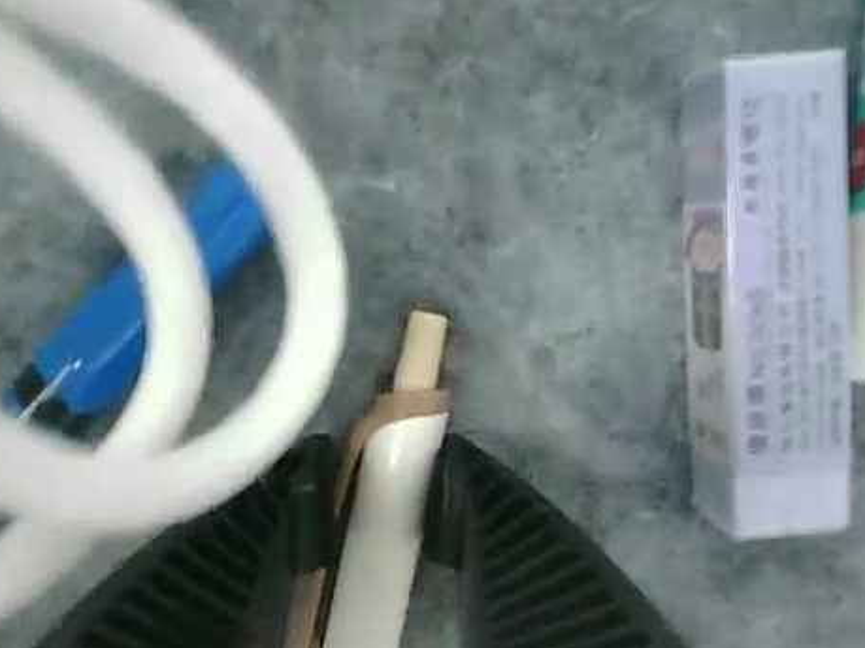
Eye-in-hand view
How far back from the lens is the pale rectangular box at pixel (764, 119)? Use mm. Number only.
120

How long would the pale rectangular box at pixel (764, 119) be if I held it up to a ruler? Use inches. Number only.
2.7

